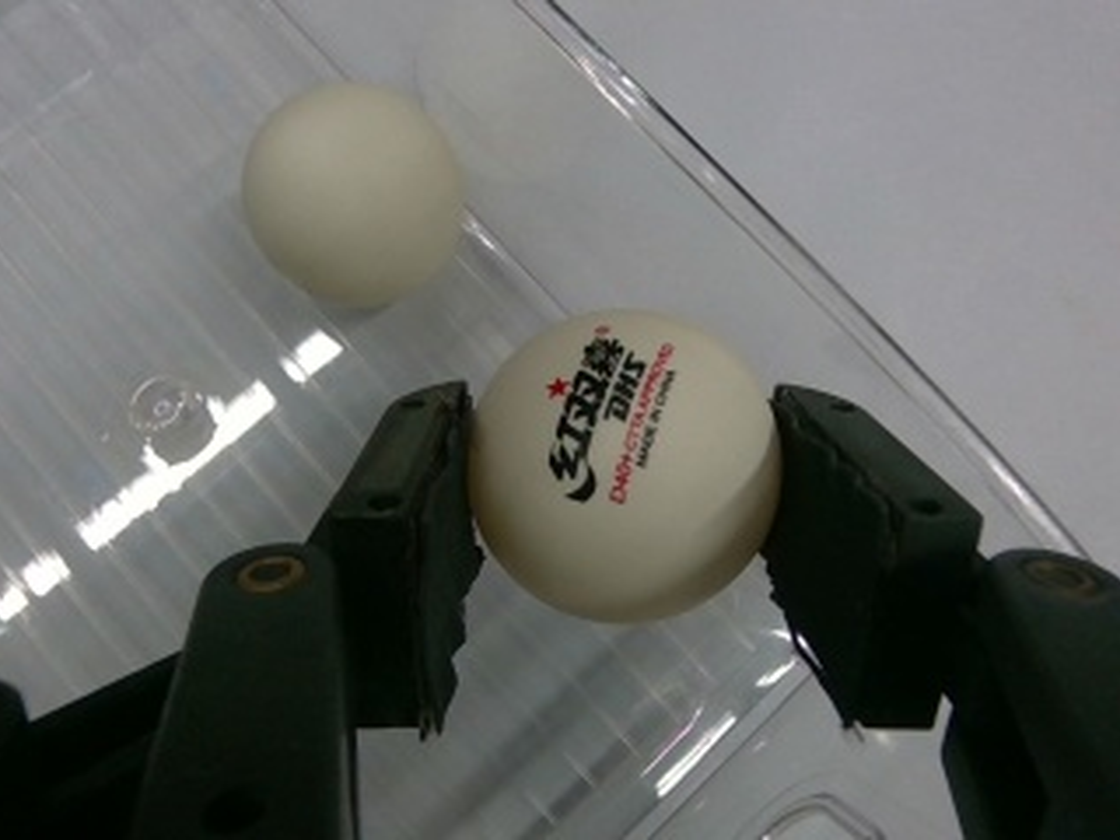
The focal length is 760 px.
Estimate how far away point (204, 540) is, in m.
0.151
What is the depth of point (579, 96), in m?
0.172
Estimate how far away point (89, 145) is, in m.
0.164
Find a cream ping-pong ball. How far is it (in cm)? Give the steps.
Position in the image: (351, 183)
Edge pixels: (274, 113), (433, 272)
Span in pixels = √((433 - 274)² + (272 - 113)²) = 225 px
Physical span ≈ 3.6 cm
Depth = focal length · physical span / span in pixels = 760 · 3.6 / 225 = 12.2 cm
